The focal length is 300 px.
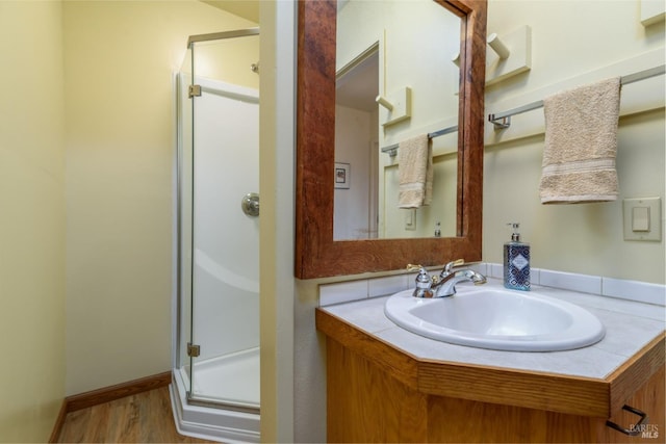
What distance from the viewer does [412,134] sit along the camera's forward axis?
1.10 metres

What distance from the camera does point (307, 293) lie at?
2.54 feet

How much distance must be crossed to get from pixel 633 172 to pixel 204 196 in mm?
1852

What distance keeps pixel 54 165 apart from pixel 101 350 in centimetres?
96

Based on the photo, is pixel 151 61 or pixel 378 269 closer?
pixel 378 269

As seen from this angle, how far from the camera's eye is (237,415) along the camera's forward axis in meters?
1.34

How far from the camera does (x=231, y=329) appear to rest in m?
1.87

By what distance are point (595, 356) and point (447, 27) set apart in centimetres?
112

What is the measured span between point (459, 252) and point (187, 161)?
1.53 meters

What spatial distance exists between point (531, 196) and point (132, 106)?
1.96m

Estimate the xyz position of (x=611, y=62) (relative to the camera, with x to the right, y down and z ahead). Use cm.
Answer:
(78, -45, 85)

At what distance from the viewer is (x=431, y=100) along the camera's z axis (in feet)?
3.68

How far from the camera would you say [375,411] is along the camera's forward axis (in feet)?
2.18

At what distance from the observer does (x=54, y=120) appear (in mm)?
1309

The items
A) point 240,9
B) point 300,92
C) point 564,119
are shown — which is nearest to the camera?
point 300,92

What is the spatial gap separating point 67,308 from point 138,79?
125 cm

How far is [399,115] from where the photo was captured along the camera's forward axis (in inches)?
41.9

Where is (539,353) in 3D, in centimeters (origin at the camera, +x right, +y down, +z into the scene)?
(35, 22, 51)

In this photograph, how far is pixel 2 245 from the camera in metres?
0.80

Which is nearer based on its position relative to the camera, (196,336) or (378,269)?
(378,269)

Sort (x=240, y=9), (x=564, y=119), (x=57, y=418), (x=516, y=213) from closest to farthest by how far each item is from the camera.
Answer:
(x=564, y=119) < (x=516, y=213) < (x=57, y=418) < (x=240, y=9)

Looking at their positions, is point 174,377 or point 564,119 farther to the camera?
point 174,377

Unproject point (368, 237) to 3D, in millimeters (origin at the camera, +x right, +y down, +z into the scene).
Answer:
(105, 45, 883)
